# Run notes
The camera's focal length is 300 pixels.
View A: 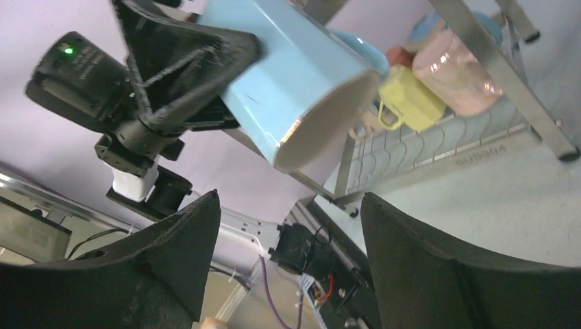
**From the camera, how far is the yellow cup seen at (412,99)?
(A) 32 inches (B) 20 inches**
B

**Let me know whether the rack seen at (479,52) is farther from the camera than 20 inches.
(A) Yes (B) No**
B

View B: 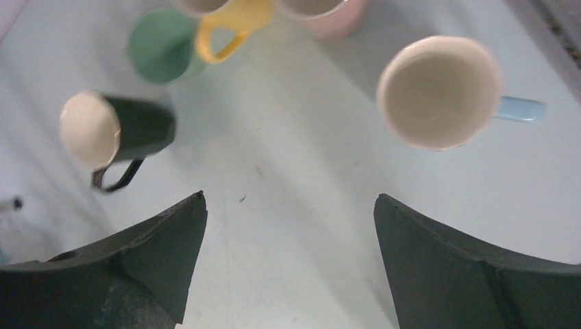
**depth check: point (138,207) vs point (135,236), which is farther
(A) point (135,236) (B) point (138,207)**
B

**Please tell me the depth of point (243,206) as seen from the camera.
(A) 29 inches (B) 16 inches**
B

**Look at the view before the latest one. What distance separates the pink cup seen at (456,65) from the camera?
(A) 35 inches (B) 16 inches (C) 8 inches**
B

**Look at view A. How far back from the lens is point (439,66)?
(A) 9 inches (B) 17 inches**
B

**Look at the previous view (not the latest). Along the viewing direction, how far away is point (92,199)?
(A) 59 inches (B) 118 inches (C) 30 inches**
C

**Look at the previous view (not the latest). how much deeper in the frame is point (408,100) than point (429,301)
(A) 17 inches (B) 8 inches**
A

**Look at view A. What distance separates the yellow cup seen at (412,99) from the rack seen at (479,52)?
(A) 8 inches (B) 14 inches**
A

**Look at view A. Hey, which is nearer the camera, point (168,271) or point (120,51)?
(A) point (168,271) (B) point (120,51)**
A

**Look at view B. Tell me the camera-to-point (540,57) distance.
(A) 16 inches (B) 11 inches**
B

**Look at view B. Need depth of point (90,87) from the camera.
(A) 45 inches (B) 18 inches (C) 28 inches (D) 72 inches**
B

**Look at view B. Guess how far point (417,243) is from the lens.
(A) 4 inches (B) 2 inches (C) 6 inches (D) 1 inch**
A

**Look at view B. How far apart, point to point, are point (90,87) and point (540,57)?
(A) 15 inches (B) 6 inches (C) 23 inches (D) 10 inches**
C

